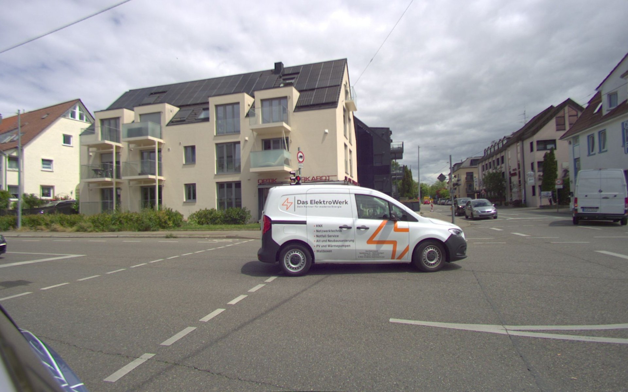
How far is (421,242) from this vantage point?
650cm

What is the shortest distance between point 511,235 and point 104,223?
21.9m

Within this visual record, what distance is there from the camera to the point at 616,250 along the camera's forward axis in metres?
7.71

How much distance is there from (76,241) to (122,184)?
35.6ft

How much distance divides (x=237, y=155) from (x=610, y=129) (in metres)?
30.2

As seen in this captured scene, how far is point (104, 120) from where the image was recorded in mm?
26425

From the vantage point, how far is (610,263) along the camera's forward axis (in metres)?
6.31

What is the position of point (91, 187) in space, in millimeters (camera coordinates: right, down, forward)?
(-17565, -592, 26362)

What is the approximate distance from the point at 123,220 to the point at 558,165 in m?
51.3

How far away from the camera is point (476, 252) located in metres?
8.22

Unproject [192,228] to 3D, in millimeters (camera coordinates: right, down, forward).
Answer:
(-6801, 1873, 18946)

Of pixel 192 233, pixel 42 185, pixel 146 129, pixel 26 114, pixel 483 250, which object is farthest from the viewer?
pixel 26 114

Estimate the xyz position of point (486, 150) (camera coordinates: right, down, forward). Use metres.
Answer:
(37.41, -9.05, 68.70)

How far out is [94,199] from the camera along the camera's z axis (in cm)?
2625

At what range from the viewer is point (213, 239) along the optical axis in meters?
15.2

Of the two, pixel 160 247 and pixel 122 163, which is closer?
pixel 160 247

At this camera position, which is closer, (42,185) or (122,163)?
(122,163)

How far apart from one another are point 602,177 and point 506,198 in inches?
1849

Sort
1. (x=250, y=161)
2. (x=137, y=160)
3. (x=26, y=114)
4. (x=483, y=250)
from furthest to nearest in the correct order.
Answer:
(x=26, y=114)
(x=137, y=160)
(x=250, y=161)
(x=483, y=250)

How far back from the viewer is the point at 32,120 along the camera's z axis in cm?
3940

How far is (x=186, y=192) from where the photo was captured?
24.3 metres

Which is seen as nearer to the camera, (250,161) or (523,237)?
(523,237)

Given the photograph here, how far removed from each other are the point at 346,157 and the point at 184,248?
16793mm
